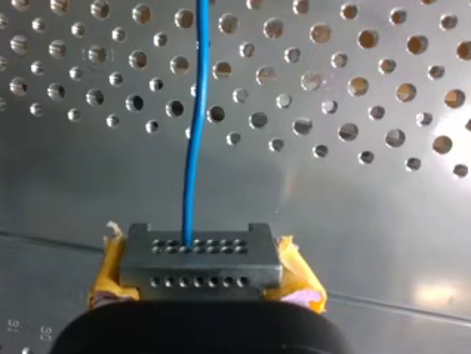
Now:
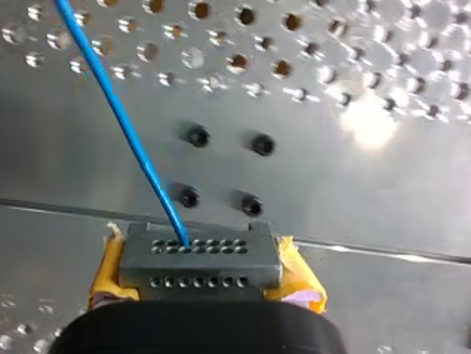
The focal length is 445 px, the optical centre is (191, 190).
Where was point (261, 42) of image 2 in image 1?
out of view
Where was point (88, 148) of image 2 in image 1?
out of view
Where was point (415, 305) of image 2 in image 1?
out of view
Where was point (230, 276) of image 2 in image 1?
moved
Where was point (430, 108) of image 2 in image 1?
out of view
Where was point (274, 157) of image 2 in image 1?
out of view
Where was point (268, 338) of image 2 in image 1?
on the gripper
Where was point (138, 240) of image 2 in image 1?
on the gripper
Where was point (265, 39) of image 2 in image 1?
out of view
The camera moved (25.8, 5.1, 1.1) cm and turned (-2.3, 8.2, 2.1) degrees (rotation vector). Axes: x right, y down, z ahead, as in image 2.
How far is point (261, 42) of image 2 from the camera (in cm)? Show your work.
Same point in image 1: out of view, so can't triangulate
Estimated depth ≈ 19.6 cm
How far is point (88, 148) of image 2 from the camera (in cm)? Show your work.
Same point in image 1: out of view, so can't triangulate
Estimated depth ≈ 21.1 cm
